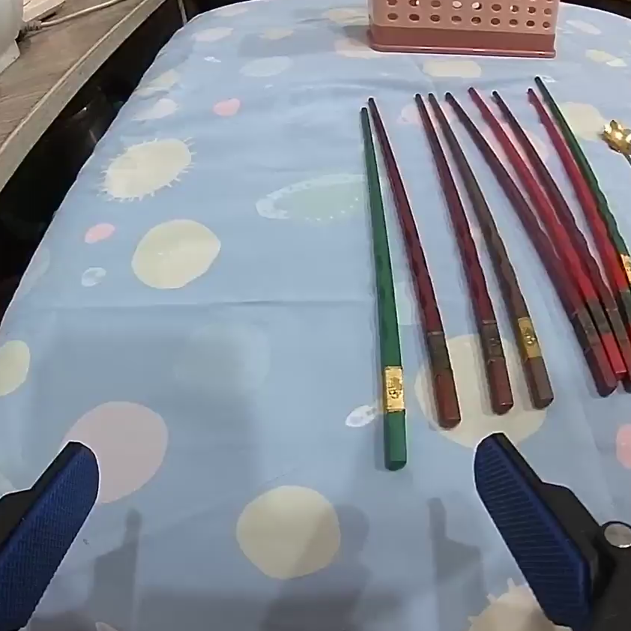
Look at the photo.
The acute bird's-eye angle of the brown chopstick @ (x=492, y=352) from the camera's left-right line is 84°.
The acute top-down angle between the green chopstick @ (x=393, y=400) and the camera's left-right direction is 89°.
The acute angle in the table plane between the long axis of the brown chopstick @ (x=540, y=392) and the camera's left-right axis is 78°.
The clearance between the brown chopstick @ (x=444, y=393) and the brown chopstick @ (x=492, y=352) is 12 mm.
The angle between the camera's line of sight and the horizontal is 54°.
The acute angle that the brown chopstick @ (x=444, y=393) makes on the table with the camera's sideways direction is 83°.
